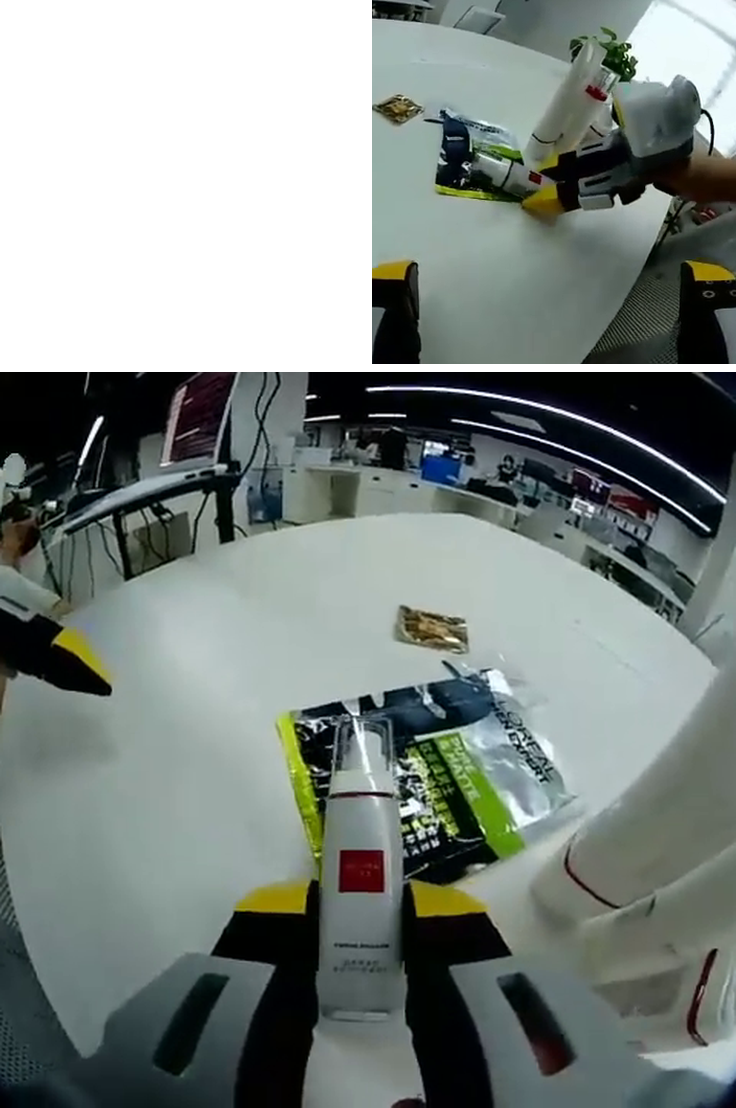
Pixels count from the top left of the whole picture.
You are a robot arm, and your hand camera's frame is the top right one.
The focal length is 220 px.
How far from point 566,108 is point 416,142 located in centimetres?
20.6

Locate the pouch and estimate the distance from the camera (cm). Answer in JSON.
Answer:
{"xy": [473, 153], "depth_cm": 26.6}

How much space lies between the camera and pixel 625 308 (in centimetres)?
22.0

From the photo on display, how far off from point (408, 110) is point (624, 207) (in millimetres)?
382

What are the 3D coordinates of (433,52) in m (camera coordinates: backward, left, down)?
(-0.469, 0.336, -0.352)

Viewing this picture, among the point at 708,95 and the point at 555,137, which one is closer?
the point at 555,137

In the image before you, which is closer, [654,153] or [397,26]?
[654,153]

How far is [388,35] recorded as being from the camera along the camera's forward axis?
0.425m

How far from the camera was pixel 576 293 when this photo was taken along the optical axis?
0.662 feet

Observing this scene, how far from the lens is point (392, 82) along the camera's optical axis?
0.931ft

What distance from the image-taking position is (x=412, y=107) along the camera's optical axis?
26.9 cm

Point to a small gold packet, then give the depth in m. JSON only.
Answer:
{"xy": [397, 107], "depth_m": 0.251}

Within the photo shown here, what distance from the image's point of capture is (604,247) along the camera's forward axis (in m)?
0.272

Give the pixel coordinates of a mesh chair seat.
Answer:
[629, 356]

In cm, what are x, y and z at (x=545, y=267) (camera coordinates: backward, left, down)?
(-20.9, 0.9, 8.5)

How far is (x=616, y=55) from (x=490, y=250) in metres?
1.043

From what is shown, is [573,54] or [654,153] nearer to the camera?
[654,153]

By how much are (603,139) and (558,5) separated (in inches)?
125.79

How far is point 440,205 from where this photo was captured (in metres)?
0.196

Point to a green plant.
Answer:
(608,47)

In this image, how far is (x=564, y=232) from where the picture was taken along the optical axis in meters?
0.257
